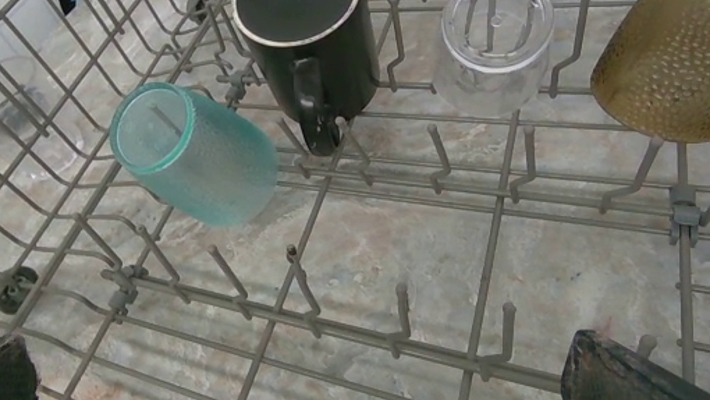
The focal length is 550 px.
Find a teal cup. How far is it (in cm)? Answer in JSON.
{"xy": [192, 152], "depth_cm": 29.6}
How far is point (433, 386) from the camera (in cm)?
29.4
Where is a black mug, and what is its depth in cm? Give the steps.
Pixel: (301, 2)
Endpoints: (261, 73), (369, 17)
Size in the image = √((369 - 261)² + (73 - 17)²) = 122 px
True size ≈ 7.3 cm
Distance = focal length × true size / size in the image = 550 × 7.3 / 122 = 32.9 cm
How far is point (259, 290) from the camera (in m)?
0.37
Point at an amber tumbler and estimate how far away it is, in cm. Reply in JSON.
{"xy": [660, 73], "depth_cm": 26.0}
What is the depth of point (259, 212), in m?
0.37
